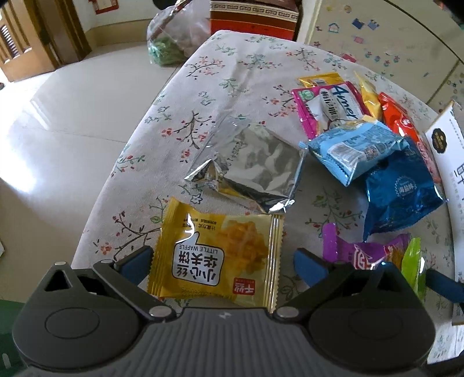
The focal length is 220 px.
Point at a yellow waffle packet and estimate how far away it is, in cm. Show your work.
Pixel: (214, 255)
Edges: (156, 245), (279, 262)
Size in pixels = sqrt((279 - 156)^2 + (262 - 245)^2) = 124 px
True size ≈ 7.9 cm
Depth = focal length * true size / size in pixels = 220 * 7.9 / 124 = 14.0 cm
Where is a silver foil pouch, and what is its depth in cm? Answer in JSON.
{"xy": [252, 162], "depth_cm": 14.8}
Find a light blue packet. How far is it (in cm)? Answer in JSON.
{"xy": [353, 148], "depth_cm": 13.7}
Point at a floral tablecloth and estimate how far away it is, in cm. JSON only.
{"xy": [232, 72], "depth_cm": 22.6}
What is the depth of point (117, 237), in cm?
15.2
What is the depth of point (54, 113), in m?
0.59
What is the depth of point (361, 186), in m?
0.17
